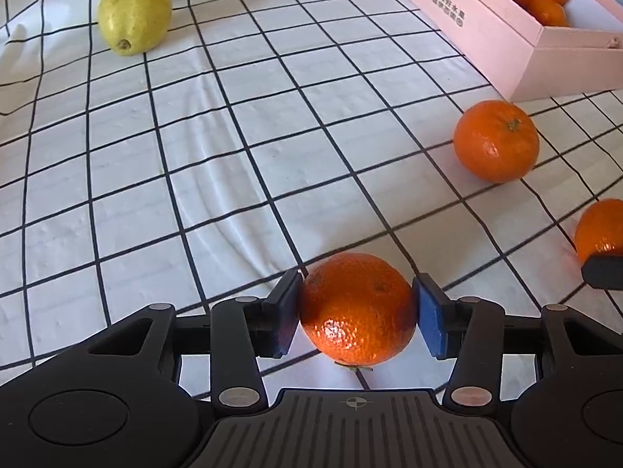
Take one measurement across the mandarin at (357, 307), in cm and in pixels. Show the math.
Physical span ≈ 4.1 cm
Endpoints: (357, 252), (357, 366)
Span in pixels = 366 − 252 = 114 px
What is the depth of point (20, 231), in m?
0.16
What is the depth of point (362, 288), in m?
0.13
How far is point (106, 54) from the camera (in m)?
0.26
